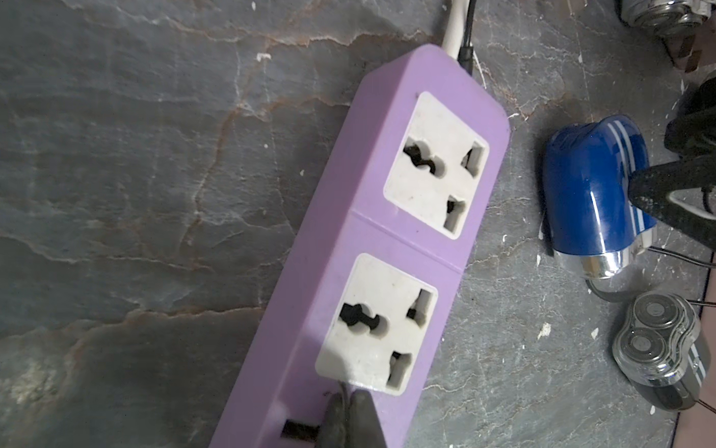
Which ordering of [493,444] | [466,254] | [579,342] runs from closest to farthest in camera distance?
[466,254], [493,444], [579,342]

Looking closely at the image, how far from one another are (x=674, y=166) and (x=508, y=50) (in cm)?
8.3

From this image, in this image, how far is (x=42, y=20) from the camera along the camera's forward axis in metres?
0.084

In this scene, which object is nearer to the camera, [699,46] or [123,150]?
[123,150]

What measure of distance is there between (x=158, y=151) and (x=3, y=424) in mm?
77

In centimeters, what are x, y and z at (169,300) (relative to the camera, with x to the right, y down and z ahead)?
(-5.7, 2.2, 10.2)

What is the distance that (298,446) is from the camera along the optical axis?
0.093 metres

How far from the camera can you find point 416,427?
0.503ft

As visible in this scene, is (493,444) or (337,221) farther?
(493,444)

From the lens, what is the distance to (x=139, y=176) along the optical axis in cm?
9.6

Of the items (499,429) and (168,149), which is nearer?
(168,149)

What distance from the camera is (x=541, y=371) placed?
19.5 cm

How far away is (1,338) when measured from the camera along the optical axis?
84mm

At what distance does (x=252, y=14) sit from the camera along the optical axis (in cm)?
10.8

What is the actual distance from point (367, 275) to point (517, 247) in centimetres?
11.1

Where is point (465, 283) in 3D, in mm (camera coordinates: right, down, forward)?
(50, 26, 162)

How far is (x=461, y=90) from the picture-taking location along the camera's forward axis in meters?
0.111

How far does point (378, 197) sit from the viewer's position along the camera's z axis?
0.099 metres

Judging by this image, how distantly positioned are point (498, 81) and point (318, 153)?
98 mm

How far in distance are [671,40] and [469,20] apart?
0.180m

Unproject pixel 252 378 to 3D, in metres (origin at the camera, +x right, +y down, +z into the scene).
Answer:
(-0.032, 0.044, 0.104)

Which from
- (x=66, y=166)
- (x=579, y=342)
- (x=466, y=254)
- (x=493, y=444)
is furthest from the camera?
(x=579, y=342)

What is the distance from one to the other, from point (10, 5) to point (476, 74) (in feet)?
0.518
